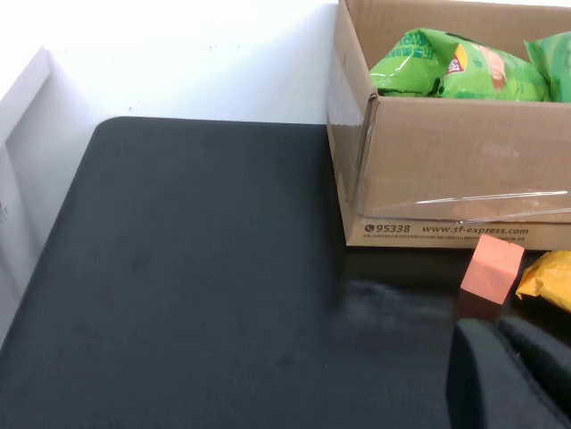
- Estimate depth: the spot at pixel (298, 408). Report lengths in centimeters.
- 37 centimeters
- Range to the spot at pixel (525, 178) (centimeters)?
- 44 centimeters
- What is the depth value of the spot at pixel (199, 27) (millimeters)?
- 600 millimeters
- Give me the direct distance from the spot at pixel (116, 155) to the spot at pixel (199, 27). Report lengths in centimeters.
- 17 centimeters
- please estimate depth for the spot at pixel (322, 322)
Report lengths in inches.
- 17 inches
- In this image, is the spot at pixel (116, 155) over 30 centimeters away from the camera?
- Yes
